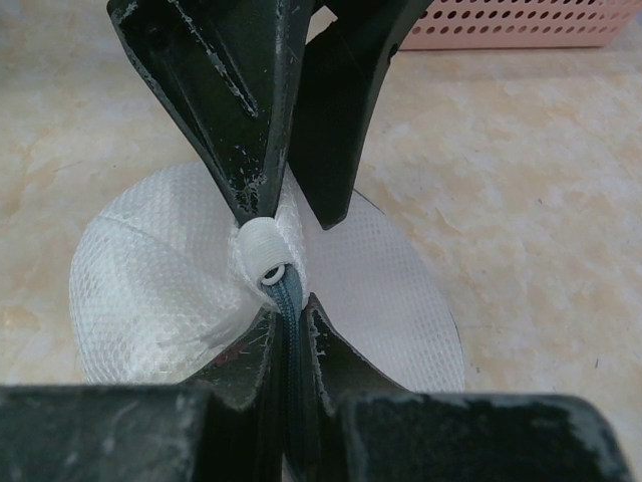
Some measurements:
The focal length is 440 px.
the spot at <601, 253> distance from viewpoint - 33.3 cm
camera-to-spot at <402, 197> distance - 32.3 cm
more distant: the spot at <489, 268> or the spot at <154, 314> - the spot at <489, 268>
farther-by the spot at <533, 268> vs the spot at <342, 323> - 10.6 cm
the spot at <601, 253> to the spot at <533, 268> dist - 6.6 cm
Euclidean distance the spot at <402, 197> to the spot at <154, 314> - 21.7 cm
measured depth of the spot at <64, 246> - 25.3 cm
